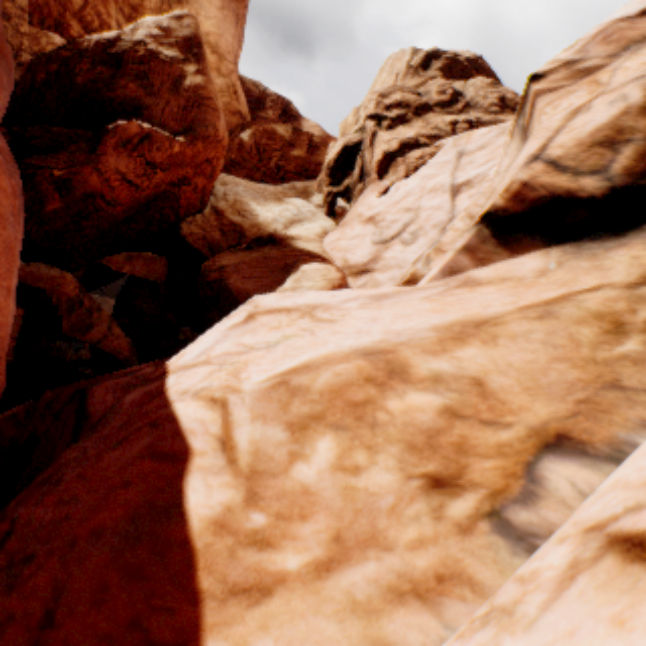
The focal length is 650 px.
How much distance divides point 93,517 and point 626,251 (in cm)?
652

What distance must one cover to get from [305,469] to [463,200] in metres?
21.3

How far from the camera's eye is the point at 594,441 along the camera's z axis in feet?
20.7

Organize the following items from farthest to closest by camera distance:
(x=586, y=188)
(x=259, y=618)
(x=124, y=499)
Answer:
1. (x=586, y=188)
2. (x=124, y=499)
3. (x=259, y=618)

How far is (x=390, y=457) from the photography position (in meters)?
6.40

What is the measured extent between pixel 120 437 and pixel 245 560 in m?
2.21

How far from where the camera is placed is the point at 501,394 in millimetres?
6768

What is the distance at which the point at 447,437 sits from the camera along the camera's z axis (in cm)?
650

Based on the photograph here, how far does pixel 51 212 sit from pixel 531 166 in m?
21.3

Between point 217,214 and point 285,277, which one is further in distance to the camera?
point 217,214

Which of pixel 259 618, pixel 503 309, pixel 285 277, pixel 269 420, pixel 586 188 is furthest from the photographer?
pixel 285 277

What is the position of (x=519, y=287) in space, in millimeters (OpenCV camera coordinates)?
(2248, -516, 8347)

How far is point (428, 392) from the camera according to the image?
684cm

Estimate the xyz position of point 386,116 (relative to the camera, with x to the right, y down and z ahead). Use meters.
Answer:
(3.22, -10.84, 33.33)

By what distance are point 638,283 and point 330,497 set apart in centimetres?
411

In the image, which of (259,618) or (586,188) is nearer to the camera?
(259,618)

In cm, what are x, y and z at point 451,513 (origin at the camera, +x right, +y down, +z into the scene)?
(95, 146, 597)

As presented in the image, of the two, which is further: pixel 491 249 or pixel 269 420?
pixel 491 249

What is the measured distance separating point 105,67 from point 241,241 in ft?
35.8

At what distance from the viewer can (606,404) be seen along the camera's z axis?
21.5 feet

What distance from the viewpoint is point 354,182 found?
34.7 m

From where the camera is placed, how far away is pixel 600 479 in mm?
6071

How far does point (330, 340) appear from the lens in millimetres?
7960
